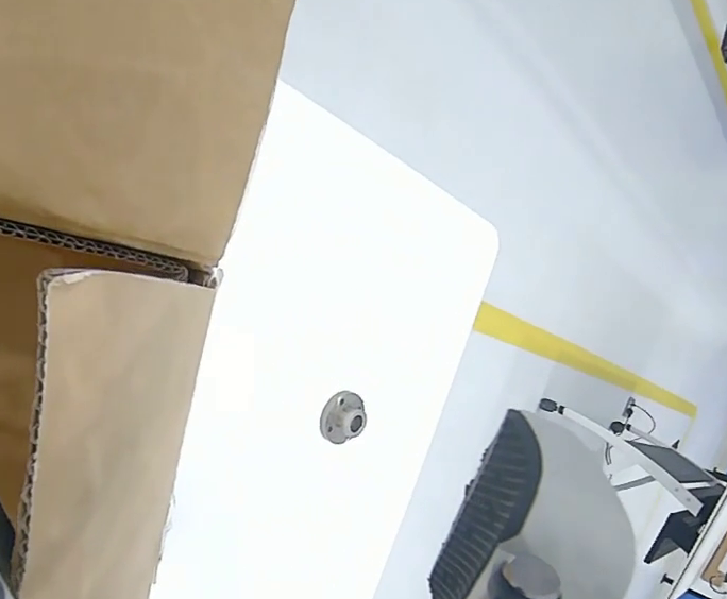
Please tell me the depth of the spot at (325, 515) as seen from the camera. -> About 0.540 m.
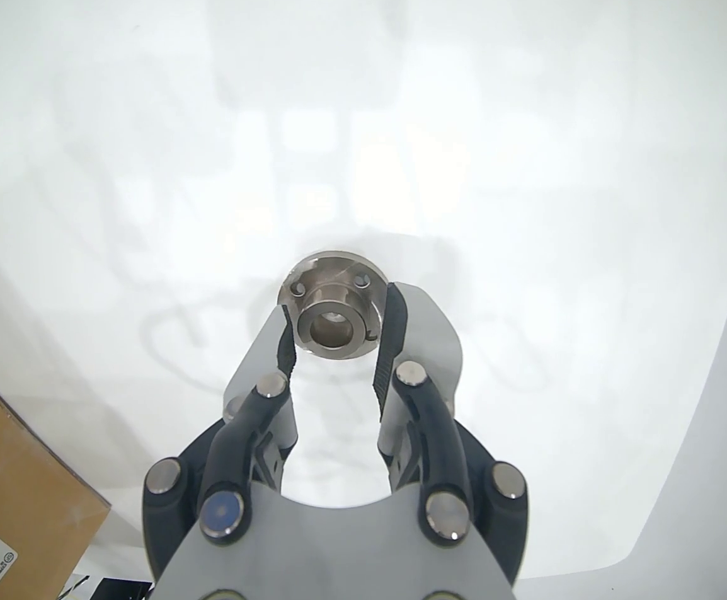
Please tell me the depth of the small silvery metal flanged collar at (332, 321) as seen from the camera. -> About 0.126 m.
